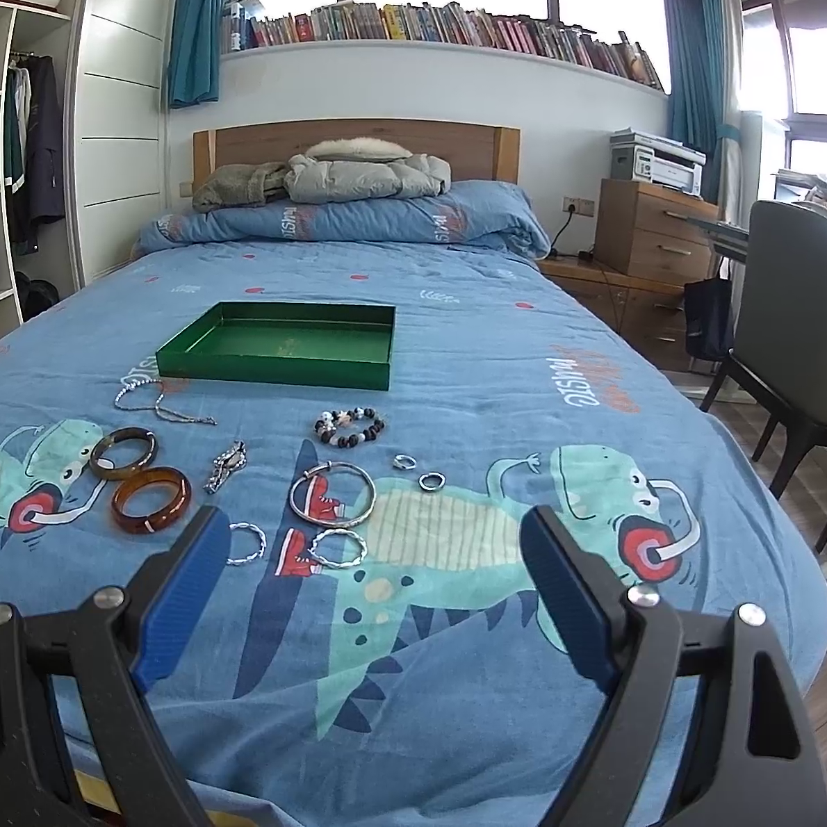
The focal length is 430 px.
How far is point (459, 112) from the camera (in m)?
1.666
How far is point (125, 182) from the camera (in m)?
1.568
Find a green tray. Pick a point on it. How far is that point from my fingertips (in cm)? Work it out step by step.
Where the fingertips would meet: at (380, 508), depth: about 12.9 cm
Green tray: at (338, 345), depth: about 61.2 cm
Forward = object depth - fingertip depth = 61.2 - 12.9 = 48.3 cm
Right of the fingertips: about -5.7 cm
Down from the fingertips: about -10.2 cm
Distance = sqrt(forward^2 + right^2 + down^2) = sqrt(48.3^2 + (-5.7)^2 + (-10.2)^2) = 49.7 cm
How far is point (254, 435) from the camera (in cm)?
40.9
